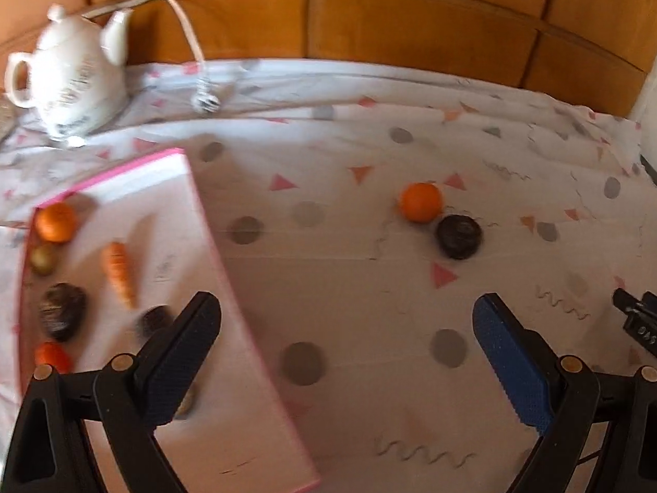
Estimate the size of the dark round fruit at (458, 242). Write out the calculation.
Physical span: about 4.0 cm
Endpoints: (458, 214), (458, 260)
Apparent span = 260 - 214 = 46 px
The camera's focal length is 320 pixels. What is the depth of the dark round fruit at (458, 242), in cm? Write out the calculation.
Distance = focal length * physical span / apparent span = 320 * 4.0 / 46 = 27.8 cm
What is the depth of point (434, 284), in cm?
24.3
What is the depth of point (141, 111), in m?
0.375
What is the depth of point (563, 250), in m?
0.280
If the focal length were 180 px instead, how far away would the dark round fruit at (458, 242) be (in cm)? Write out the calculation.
Distance = focal length * physical span / apparent span = 180 * 4.0 / 46 = 15.7 cm
